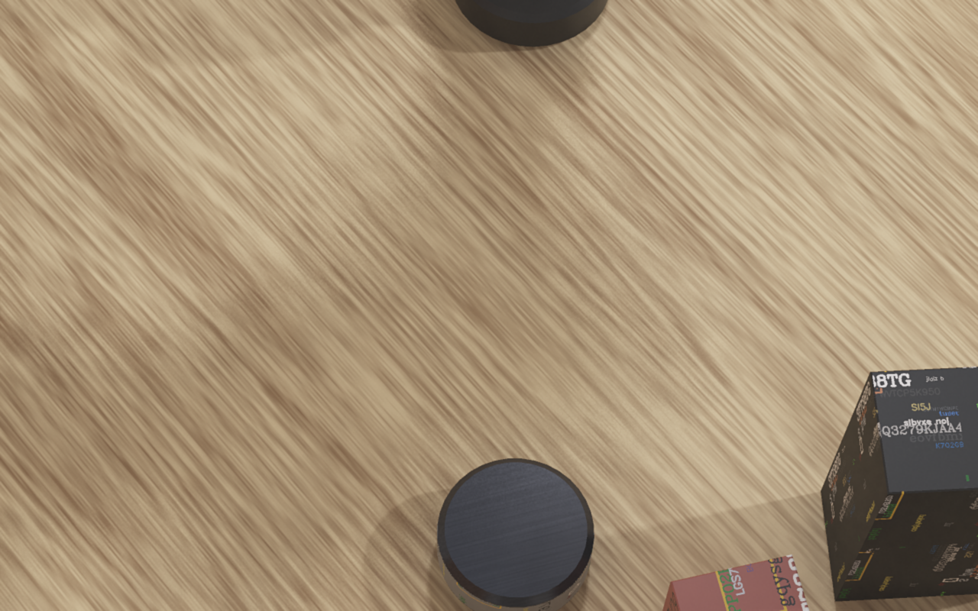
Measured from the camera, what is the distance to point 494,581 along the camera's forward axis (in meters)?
1.233

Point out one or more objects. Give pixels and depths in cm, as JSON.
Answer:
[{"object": "can", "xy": [515, 537], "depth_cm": 124.4}]

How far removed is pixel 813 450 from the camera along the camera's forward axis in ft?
4.284

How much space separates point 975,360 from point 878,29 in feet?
0.742

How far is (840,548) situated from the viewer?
4.083 feet

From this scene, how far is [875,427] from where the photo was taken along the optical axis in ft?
3.726

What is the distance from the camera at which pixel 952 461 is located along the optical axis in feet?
3.684

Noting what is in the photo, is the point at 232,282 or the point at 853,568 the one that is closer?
the point at 853,568

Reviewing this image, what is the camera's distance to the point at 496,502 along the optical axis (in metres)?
1.252

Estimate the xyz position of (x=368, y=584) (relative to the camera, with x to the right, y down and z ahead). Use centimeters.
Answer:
(-6.6, 15.3, 126.8)

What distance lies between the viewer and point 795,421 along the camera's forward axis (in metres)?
1.313

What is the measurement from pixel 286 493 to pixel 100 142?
252mm

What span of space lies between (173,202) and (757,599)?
424 millimetres

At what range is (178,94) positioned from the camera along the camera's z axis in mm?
1397

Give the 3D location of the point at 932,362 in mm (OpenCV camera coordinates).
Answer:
(255, 33, 1330)

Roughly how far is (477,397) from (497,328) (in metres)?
0.044

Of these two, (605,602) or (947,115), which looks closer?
(605,602)

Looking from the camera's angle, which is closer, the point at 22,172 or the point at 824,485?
the point at 824,485
